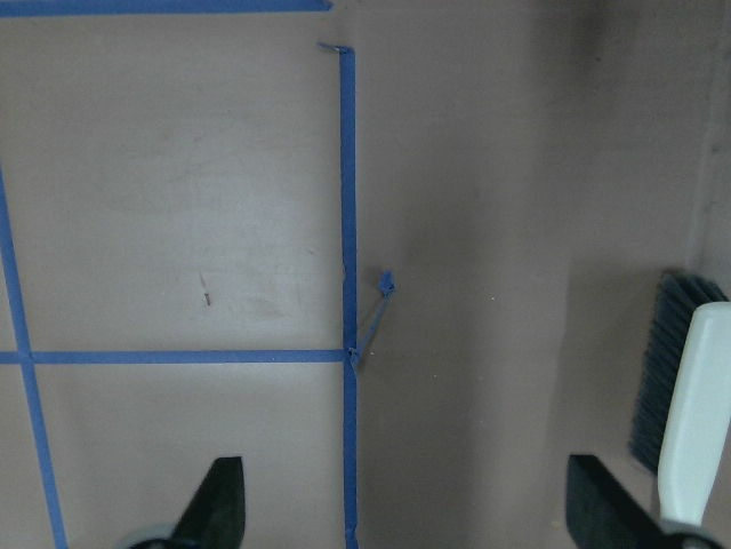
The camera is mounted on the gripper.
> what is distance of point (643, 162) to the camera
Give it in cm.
Approx. 35.6 centimeters.
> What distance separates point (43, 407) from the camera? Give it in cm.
Approx. 40.2 centimeters.
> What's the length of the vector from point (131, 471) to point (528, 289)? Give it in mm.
Approx. 335 millimeters.
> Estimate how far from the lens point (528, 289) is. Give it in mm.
Approx. 378 millimeters.
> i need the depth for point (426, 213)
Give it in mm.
Approx. 365 millimeters.
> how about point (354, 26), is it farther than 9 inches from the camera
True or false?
True.
